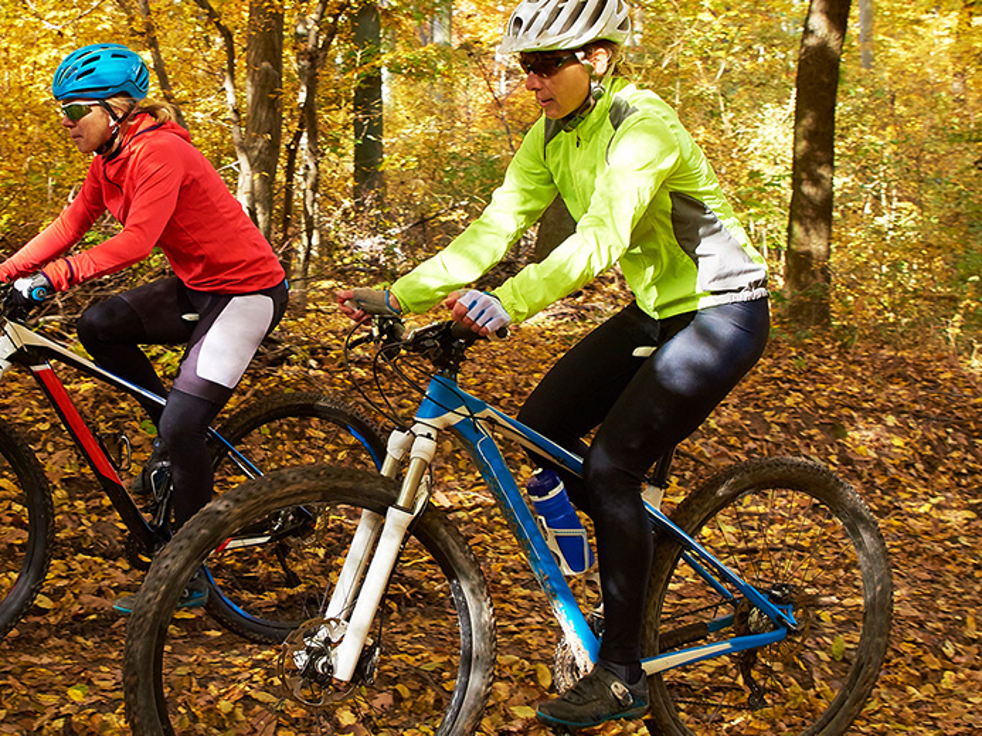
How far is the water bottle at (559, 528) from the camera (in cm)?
385.0
